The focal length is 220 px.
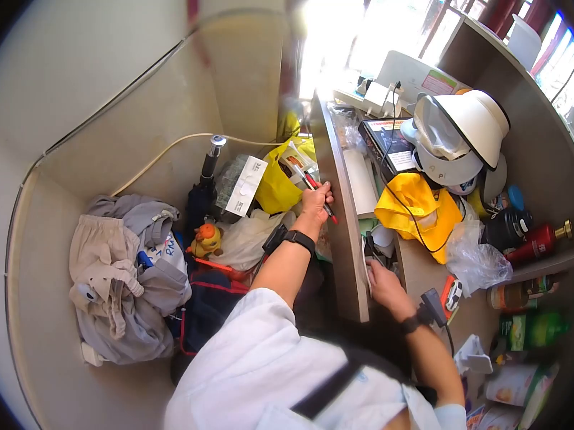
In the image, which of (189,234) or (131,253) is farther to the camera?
(189,234)

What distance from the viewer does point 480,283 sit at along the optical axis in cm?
29.9

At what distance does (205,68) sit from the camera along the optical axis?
0.503 m

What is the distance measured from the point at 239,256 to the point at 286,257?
1.698 ft

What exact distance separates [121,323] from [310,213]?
45.4 centimetres

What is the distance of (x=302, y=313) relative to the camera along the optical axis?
971 mm

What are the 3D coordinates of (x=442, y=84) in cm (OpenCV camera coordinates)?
(45.7, -39.0, 44.3)

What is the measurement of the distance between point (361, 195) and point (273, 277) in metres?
0.285

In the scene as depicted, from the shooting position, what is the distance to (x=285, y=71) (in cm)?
58.9

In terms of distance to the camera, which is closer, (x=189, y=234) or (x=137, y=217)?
(x=137, y=217)

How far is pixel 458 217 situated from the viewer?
1.321 feet

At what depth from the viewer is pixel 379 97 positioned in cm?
47.6

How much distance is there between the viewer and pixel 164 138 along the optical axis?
468mm

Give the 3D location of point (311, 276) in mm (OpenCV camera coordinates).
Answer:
(106, 269, 935)

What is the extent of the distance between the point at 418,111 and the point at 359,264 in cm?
37.7

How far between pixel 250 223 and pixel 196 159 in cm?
31.1

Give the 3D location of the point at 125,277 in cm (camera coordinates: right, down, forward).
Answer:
(-29.1, 11.1, 30.5)

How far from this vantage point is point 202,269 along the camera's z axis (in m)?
0.777

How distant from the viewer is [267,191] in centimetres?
75.5

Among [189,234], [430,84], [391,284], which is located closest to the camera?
[391,284]

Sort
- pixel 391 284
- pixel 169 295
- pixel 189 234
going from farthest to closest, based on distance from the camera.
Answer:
pixel 189 234 > pixel 169 295 > pixel 391 284

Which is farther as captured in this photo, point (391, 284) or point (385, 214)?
point (385, 214)

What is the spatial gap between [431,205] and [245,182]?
487mm
